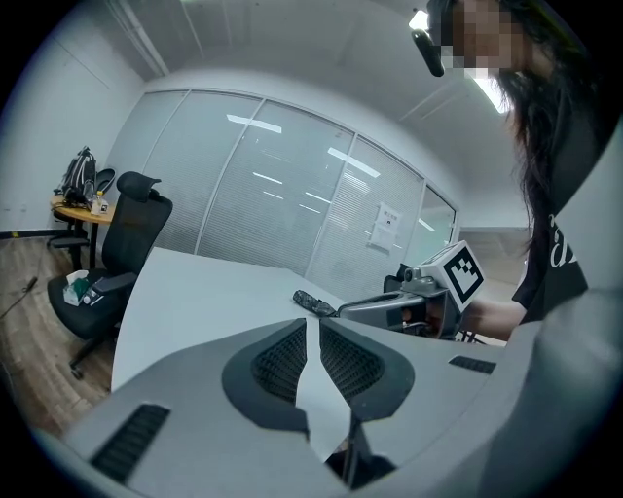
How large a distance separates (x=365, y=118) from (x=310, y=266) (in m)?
1.821

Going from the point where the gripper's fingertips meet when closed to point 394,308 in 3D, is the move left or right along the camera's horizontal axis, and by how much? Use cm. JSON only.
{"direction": "right", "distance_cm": 8.6}

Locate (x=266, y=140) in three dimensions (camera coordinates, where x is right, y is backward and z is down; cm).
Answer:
(-43.6, -117.8, -101.7)

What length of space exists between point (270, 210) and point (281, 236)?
10.17 inches

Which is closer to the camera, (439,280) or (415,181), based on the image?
(439,280)

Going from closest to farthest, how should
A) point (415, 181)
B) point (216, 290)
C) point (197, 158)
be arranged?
point (216, 290), point (197, 158), point (415, 181)

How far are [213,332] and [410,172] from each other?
2.206 m

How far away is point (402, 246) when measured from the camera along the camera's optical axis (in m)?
1.561

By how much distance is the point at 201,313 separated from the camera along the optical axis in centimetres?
33.4

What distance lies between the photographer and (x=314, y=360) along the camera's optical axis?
328 mm

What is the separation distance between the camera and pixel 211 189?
1.132 m

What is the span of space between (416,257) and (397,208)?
69.7 cm

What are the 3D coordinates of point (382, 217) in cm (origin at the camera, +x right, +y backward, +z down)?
(74.5, -146.3, -32.1)

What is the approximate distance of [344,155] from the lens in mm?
1332

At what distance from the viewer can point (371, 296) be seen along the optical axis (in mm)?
1542

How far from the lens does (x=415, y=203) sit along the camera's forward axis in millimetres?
1548

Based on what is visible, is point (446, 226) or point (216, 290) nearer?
point (216, 290)

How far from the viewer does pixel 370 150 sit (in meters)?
1.377

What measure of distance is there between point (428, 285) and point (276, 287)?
0.710m

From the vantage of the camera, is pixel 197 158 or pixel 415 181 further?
pixel 415 181

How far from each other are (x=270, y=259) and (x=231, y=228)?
451mm

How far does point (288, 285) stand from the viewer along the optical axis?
859 mm

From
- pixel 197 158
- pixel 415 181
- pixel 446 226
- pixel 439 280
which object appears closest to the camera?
pixel 439 280

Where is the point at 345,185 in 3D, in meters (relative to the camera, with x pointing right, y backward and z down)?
(0.323, -1.361, -0.613)

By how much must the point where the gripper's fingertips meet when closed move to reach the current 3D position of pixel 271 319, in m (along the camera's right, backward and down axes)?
(-0.146, -0.344, 0.189)

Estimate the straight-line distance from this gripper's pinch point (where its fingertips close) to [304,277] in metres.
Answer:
1.280

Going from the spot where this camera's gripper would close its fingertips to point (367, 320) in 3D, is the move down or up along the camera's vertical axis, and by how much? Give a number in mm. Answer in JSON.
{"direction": "down", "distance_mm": 33}
